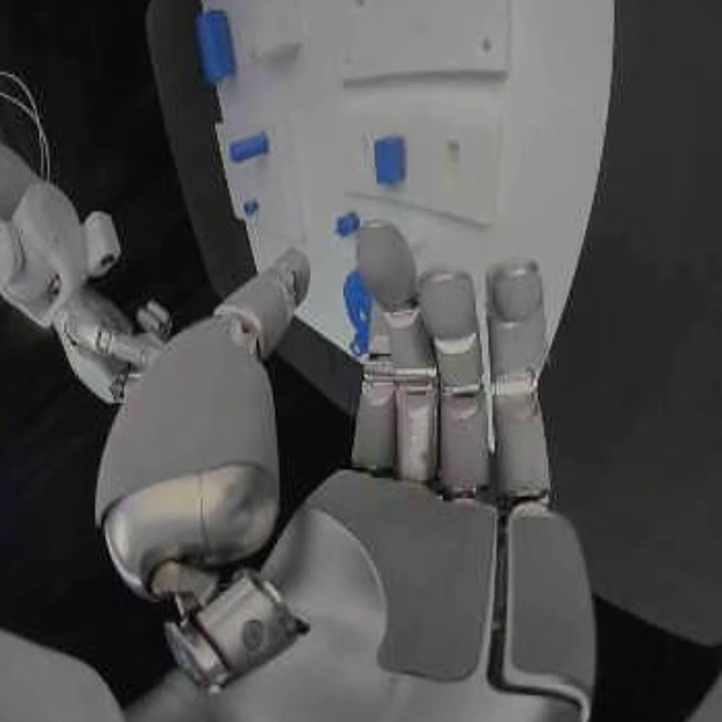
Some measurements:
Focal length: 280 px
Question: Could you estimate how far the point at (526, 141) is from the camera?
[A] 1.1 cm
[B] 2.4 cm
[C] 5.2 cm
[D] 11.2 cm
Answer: [D] 11.2 cm

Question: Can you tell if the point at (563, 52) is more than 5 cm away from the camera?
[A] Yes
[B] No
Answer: [A] Yes

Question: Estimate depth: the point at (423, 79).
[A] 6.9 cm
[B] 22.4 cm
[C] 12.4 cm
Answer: [C] 12.4 cm

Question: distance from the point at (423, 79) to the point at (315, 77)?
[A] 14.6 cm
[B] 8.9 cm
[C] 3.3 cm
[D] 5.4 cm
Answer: [B] 8.9 cm

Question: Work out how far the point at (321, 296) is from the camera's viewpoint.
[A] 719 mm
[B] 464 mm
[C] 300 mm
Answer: [C] 300 mm

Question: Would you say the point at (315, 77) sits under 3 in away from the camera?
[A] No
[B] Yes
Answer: [A] No

